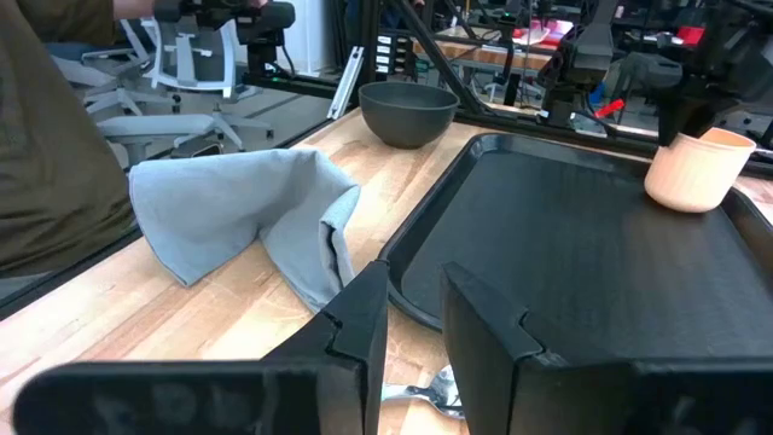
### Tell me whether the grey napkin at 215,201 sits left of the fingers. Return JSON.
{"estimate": true}

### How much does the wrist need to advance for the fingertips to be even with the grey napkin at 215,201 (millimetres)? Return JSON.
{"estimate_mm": 192}

